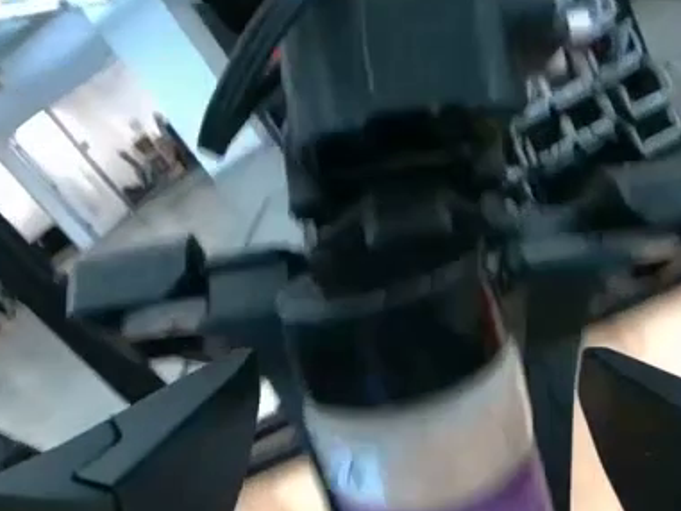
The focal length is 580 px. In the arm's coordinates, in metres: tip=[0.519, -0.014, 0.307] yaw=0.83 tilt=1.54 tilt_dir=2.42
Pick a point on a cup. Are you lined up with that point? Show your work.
Cup: at (438, 465)
Spot straight below the gripper: (418, 371)
Gap right in the image ~ -0.005 m (as if seen from straight overhead; perspective puts the point's pixel right of the landing spot)
Gap up in the image ~ -0.006 m
Image right, in the arm's axes = (cos(yaw), sin(yaw)) = (cos(0.83), sin(0.83)) = (0.675, 0.738)
Image up, in the arm's axes = (-sin(yaw), cos(yaw)) = (-0.738, 0.675)
Move = gap right * image right + gap up * image up = -0.005 * (0.675, 0.738) + (-0.006) * (-0.738, 0.675) = (0.001, -0.008) m
Goal = tip + move = (0.519, -0.014) + (0.001, -0.008) = (0.520, -0.022) m
Distance to move = sqrt(0.001**2 + (-0.008)**2) = 0.008 m
Lined up (within 0.02 m)? 0.008 < 0.02, so yes
